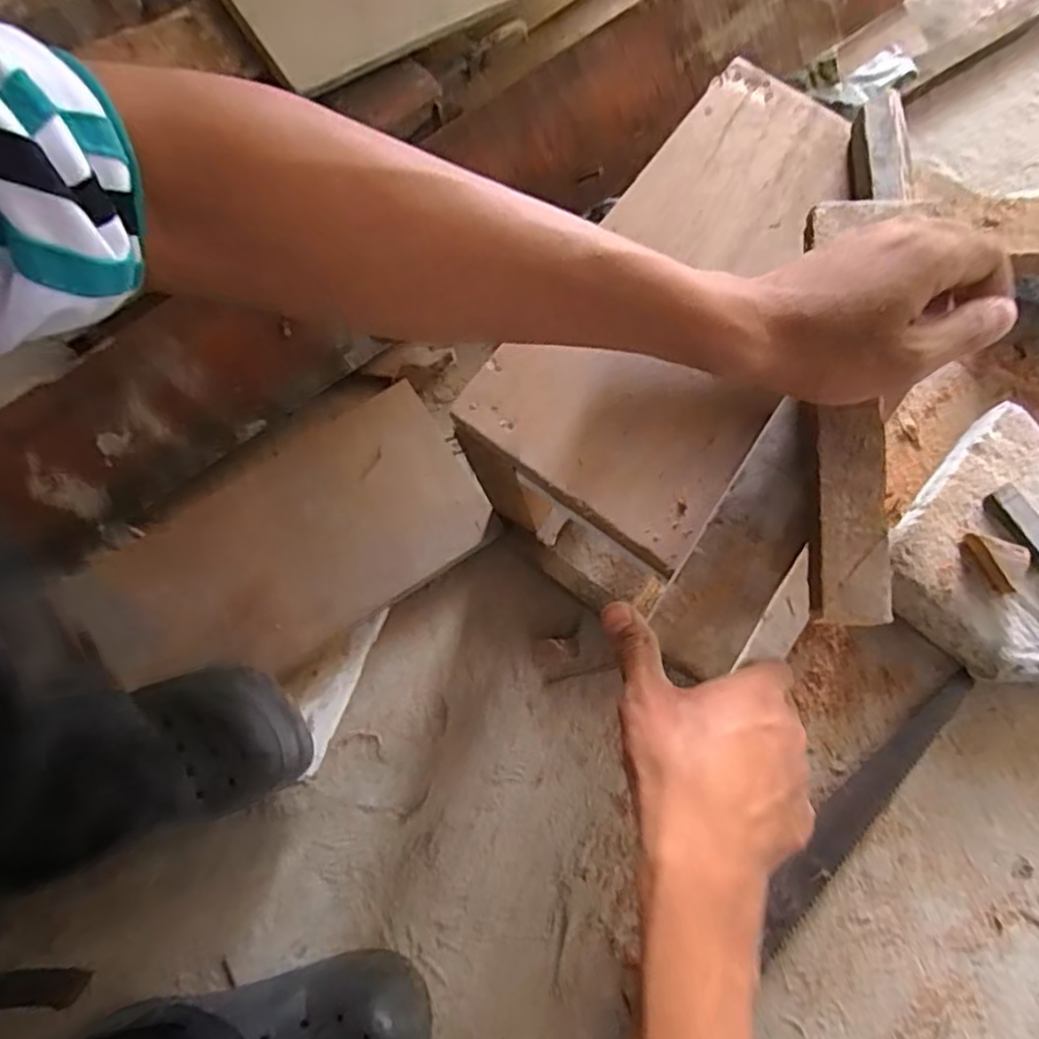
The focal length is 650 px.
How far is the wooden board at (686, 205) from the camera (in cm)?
41.8
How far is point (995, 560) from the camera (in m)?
0.51
